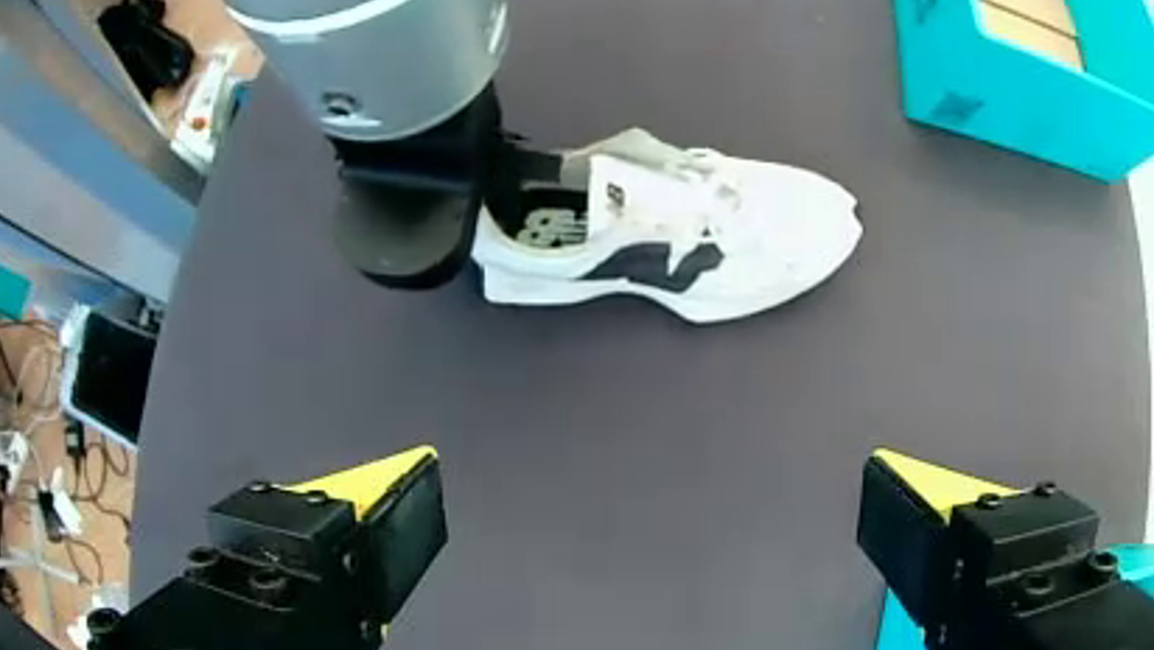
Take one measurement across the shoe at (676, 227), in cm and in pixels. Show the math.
Real span ≈ 23.7 cm
Endpoints: (525, 212), (854, 245)
Span in pixels = √((854 - 525)² + (245 - 212)²) = 331 px
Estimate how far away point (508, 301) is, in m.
0.424
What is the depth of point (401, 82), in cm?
18.1
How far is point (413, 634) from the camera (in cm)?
34.0
